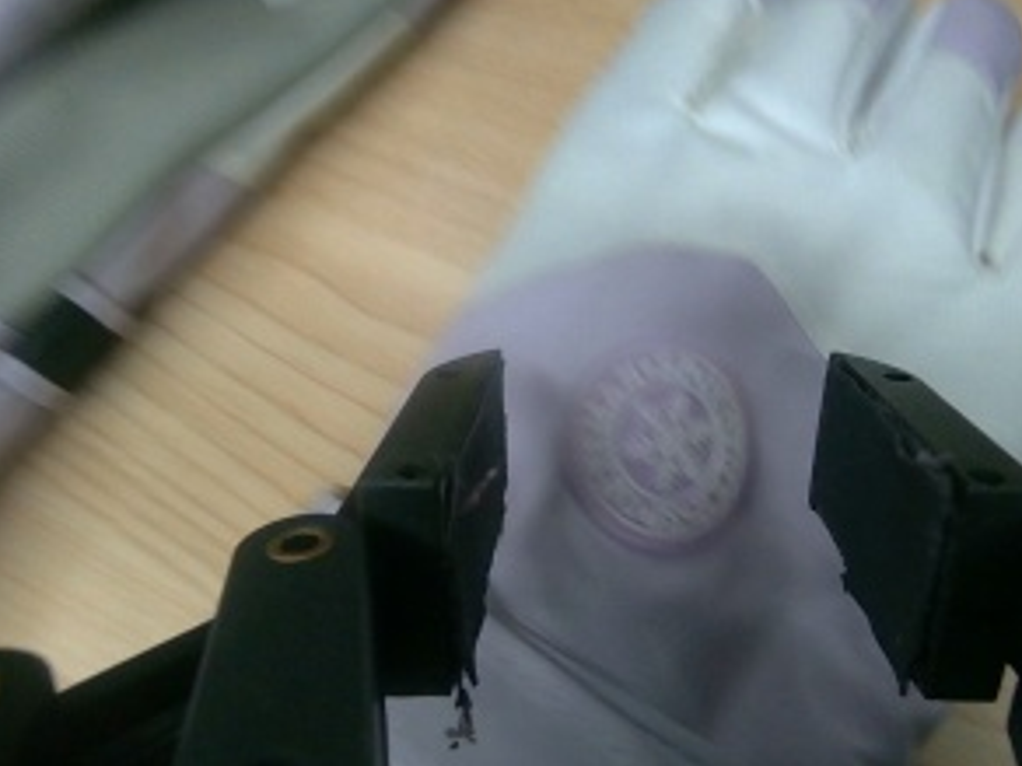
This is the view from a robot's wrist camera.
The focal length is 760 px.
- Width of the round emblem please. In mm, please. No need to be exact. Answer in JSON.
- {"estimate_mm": 33}
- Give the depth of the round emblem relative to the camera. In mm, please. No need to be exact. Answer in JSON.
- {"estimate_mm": 140}
